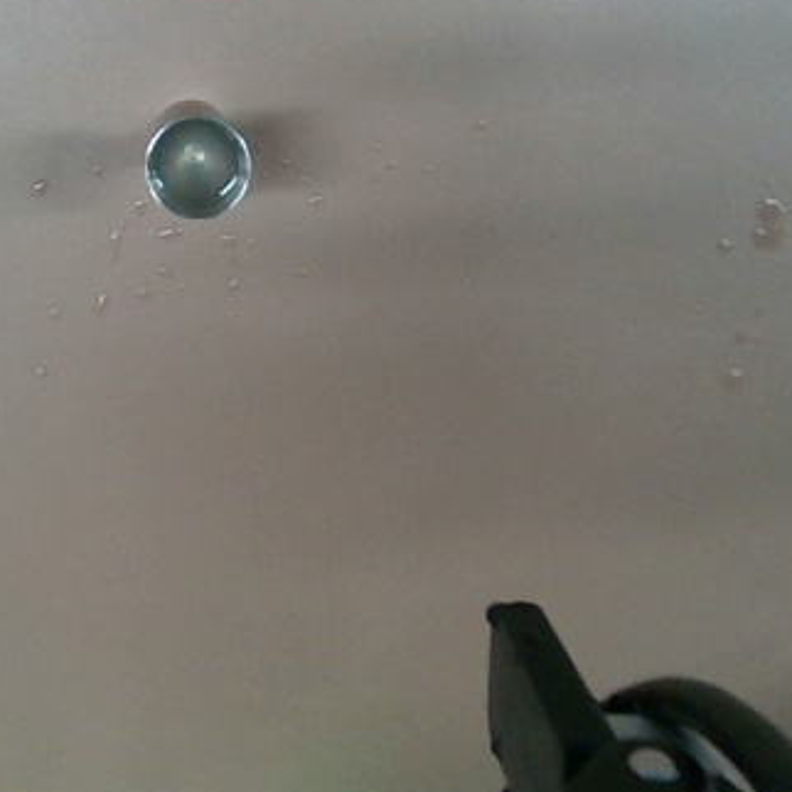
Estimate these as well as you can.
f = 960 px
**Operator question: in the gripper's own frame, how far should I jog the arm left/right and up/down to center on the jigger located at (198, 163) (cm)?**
2.4 cm to the left, then 9.5 cm up

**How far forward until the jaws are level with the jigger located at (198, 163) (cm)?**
28.4 cm

